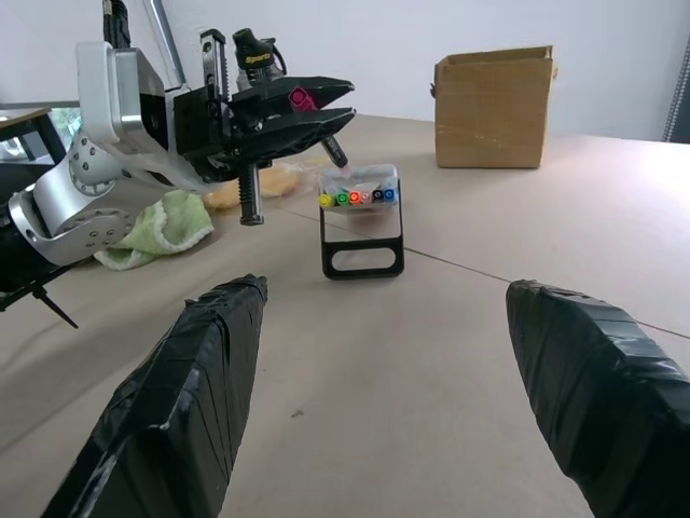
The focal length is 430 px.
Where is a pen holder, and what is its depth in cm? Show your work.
Location: (362, 193)
Edges: (358, 167), (364, 277)
Apparent span = √((364 − 358)² + (277 − 167)²) = 110 px
Physical span ≈ 9.8 cm
Distance = focal length × physical span ÷ apparent span = 430 × 9.8 ÷ 110 = 38.3 cm
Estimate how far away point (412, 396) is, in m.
0.273
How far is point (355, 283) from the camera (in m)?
0.388
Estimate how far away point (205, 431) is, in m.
0.063
